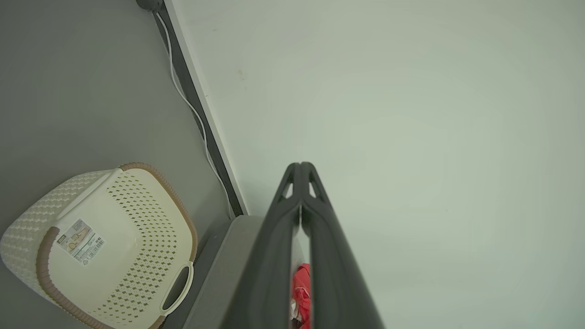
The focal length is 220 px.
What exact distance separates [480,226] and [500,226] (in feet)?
0.190

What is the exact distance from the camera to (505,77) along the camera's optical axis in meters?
0.488

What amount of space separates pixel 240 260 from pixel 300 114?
43.6cm

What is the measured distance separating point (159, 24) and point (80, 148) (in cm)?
35.7

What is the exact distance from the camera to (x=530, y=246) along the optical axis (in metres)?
0.737

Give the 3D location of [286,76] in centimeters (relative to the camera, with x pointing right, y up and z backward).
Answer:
(-1.4, 21.4, -58.3)

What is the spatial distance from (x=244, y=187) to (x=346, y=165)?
1.326 feet

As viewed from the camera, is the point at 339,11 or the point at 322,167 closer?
the point at 339,11

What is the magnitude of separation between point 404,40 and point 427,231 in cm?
68.8

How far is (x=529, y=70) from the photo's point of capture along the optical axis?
46.8cm

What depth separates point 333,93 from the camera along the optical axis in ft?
1.938

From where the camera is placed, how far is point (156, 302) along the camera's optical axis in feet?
1.312

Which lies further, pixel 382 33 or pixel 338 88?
pixel 338 88

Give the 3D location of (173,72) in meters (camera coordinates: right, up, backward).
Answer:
(-0.326, 0.239, -0.608)

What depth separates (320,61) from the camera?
54.5 cm

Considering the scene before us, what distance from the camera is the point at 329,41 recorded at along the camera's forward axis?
0.515 m

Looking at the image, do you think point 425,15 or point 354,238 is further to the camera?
point 354,238

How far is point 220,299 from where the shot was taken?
515 mm

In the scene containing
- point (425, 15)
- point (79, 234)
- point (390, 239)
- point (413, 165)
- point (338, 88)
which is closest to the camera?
point (79, 234)

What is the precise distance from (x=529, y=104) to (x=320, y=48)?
0.528 m

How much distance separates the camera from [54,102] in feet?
1.173

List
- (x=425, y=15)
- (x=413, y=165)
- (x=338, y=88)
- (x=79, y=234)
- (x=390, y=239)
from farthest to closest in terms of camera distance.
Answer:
1. (x=390, y=239)
2. (x=413, y=165)
3. (x=338, y=88)
4. (x=425, y=15)
5. (x=79, y=234)

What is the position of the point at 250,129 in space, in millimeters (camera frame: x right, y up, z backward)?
(-131, 93, -703)
